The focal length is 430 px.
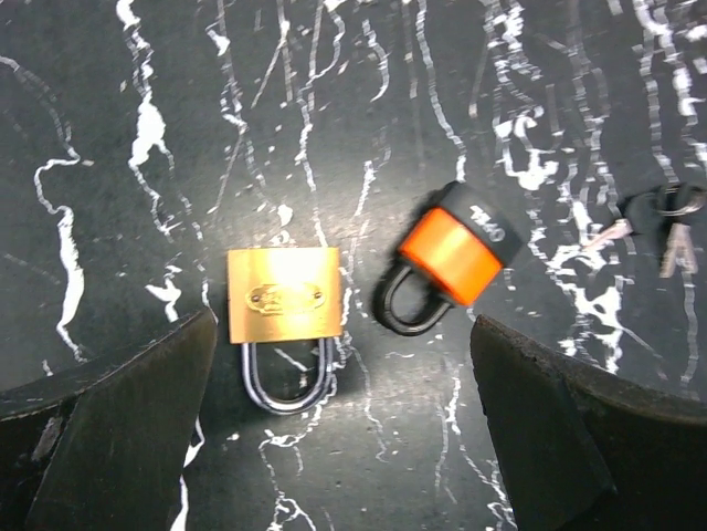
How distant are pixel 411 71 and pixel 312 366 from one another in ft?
0.502

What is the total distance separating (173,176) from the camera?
18.9 cm

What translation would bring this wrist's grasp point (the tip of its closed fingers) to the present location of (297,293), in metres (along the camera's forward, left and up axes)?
(0.035, 0.018, 0.008)

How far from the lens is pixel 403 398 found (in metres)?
0.209

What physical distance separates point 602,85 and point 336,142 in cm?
16.1

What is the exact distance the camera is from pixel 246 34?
19.9 centimetres

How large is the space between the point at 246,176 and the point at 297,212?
0.028m

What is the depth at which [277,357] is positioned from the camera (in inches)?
7.73

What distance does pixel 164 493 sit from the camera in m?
0.110

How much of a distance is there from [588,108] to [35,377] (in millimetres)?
301

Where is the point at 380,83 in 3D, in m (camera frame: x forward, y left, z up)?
(0.212, -0.017, 0.091)

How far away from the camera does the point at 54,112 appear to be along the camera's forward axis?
17.9cm

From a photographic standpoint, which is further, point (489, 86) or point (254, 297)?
point (489, 86)

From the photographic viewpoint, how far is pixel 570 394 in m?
0.081

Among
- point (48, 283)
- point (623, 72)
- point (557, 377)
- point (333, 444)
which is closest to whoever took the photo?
point (557, 377)

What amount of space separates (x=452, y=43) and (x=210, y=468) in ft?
0.774

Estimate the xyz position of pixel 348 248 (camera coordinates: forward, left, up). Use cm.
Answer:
(20.6, -0.1, 1.0)

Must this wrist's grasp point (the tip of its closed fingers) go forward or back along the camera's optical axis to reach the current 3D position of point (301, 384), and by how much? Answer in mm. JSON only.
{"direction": "forward", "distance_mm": 49}

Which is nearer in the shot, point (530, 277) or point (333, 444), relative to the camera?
point (333, 444)

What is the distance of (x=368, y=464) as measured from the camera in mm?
204

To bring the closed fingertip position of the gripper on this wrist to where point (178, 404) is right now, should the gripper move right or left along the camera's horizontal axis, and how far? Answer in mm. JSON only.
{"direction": "left", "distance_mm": 44}

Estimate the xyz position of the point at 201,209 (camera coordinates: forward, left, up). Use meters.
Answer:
(0.191, 0.064, 0.026)

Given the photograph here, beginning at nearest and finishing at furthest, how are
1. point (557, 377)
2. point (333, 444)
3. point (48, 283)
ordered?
point (557, 377)
point (48, 283)
point (333, 444)

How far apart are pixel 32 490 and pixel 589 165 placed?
0.269 m

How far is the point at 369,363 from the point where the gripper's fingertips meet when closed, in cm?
6.4

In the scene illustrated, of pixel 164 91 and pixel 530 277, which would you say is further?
pixel 530 277

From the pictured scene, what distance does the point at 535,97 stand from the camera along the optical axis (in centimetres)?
23.3
